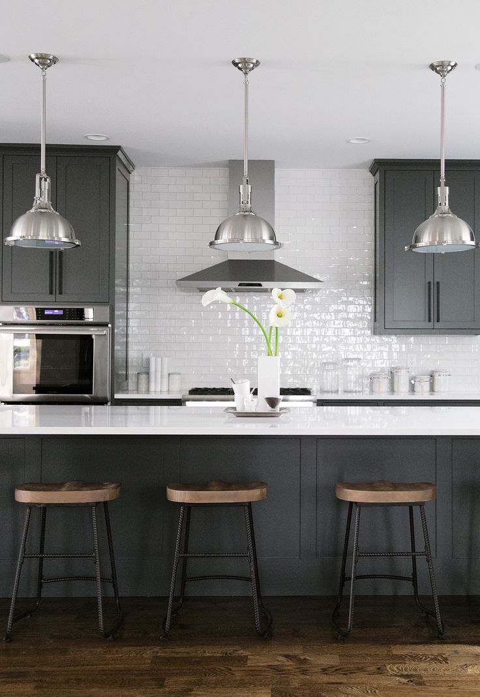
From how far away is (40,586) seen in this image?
3.33 metres

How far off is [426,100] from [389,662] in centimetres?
316

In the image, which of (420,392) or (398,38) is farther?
(420,392)

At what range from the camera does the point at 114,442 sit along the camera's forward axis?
3422mm

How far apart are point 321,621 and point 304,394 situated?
226 centimetres

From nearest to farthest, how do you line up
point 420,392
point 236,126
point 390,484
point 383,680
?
point 383,680 < point 390,484 < point 236,126 < point 420,392

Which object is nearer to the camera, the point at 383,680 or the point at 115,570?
the point at 383,680

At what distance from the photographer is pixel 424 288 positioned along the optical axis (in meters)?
5.34

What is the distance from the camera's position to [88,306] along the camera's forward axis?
5.05 m

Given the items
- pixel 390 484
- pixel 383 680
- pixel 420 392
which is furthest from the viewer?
pixel 420 392

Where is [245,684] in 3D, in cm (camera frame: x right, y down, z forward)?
(2, 132, 258)

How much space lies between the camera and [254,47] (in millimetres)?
3324

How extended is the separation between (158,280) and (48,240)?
2.42 meters

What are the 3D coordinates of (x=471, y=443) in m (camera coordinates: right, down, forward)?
(1.21, 0.50, 3.46)

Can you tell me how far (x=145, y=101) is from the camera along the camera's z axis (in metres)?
4.07

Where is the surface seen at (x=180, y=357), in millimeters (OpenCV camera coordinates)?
(-511, 79, 5707)

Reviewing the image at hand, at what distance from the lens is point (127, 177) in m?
5.55

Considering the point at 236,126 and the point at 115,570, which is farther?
the point at 236,126

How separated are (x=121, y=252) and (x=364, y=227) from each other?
82.7 inches

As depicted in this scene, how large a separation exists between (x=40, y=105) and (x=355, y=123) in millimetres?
2078

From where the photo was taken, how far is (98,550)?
10.9 feet

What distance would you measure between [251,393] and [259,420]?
404 millimetres

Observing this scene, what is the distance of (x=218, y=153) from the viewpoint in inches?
206
